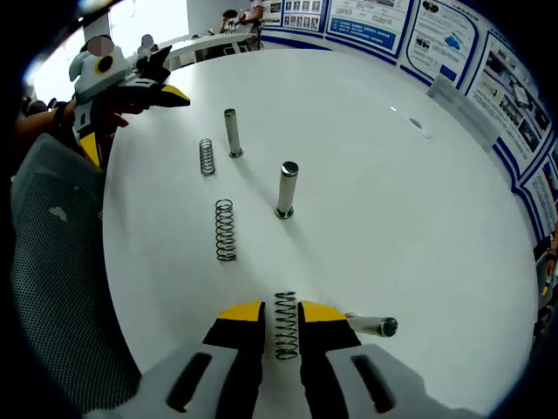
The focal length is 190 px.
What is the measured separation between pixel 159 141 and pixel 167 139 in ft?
0.052

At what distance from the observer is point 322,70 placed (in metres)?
0.404

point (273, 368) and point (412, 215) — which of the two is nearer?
point (273, 368)

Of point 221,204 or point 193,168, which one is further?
point 193,168

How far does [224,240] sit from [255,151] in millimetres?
111

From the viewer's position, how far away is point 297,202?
17.3cm

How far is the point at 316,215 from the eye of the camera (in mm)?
167

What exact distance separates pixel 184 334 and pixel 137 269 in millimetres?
76

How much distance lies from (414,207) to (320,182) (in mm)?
123

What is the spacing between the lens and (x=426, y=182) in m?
0.205

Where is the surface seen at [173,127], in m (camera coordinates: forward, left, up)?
(0.229, 0.172, 0.141)

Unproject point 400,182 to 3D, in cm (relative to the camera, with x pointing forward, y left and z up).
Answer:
(19.8, -15.1, 4.3)

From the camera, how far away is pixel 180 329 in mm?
110

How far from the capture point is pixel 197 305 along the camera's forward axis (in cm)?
12.2

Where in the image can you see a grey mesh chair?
(51, 288)

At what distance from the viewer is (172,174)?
18.2cm

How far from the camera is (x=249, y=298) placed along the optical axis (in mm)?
129
